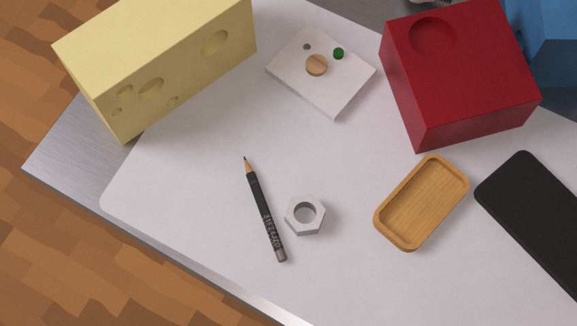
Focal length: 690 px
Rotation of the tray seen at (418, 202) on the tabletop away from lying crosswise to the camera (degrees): 47°
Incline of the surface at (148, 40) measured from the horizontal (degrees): 0°
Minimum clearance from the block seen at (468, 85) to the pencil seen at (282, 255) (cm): 14.5 cm
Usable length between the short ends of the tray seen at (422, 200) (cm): 8.1 cm
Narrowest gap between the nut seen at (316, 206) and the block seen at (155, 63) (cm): 14.3 cm
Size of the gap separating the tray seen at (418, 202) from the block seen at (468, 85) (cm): 0.6 cm
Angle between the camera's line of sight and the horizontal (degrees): 69°
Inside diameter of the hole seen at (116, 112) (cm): 1.0 cm
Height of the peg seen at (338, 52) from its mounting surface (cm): 0.6 cm
